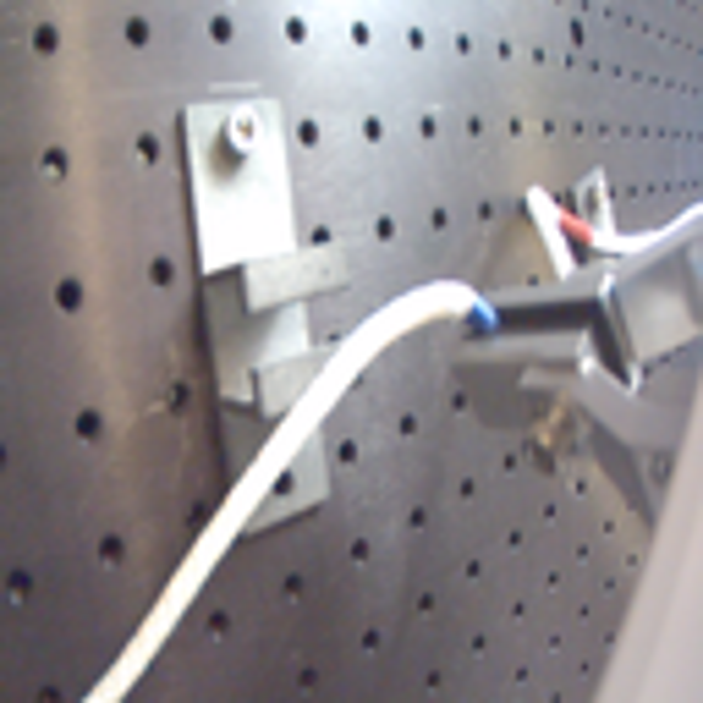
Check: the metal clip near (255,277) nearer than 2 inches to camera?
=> no
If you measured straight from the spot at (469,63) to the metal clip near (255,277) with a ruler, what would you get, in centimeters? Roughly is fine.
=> Looks like 12 centimeters.
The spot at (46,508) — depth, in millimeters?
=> About 122 millimeters.
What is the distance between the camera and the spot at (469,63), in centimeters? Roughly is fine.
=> Somewhere near 20 centimeters.
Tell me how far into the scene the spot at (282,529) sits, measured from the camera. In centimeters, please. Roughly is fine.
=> Roughly 16 centimeters.
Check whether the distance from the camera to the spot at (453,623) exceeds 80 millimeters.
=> yes
